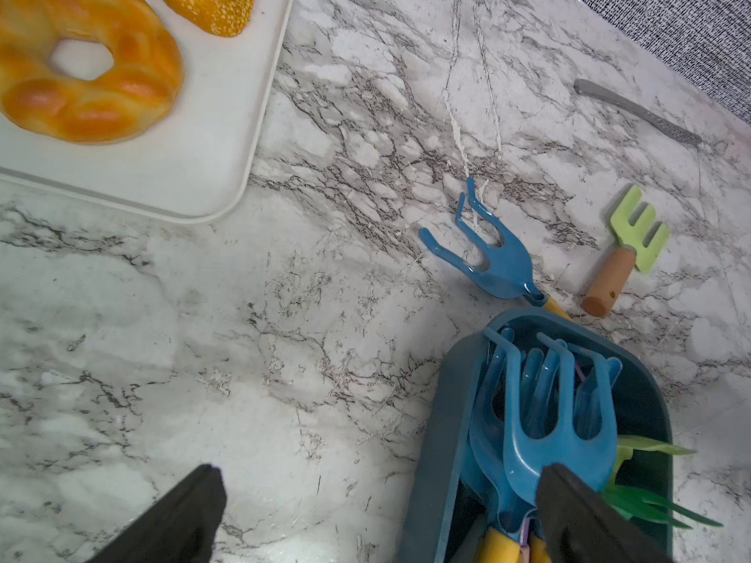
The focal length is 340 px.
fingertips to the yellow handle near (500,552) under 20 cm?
yep
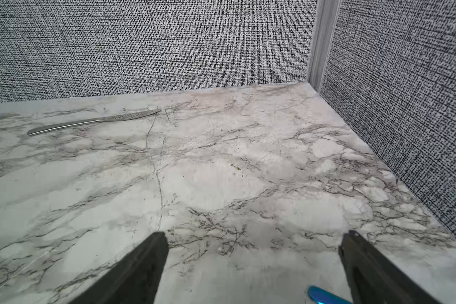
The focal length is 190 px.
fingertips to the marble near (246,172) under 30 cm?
yep
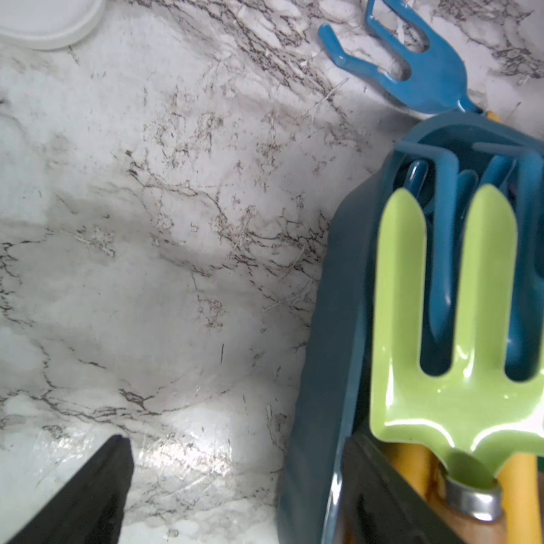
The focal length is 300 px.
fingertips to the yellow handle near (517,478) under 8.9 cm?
nope
